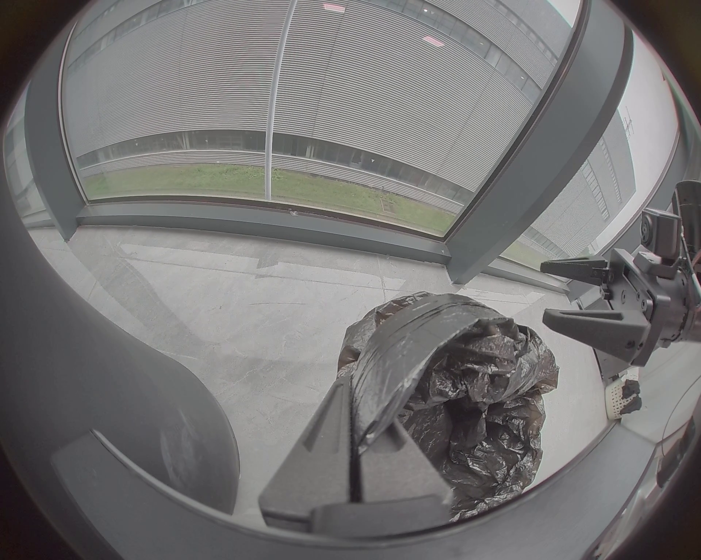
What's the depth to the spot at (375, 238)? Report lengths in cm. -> 51.9 cm
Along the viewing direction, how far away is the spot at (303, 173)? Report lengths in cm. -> 42.3 cm
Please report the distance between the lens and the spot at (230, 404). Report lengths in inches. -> 9.9 in
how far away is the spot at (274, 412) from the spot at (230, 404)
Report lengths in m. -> 0.078 m
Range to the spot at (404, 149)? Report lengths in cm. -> 38.3 cm
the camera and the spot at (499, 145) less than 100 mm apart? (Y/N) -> N
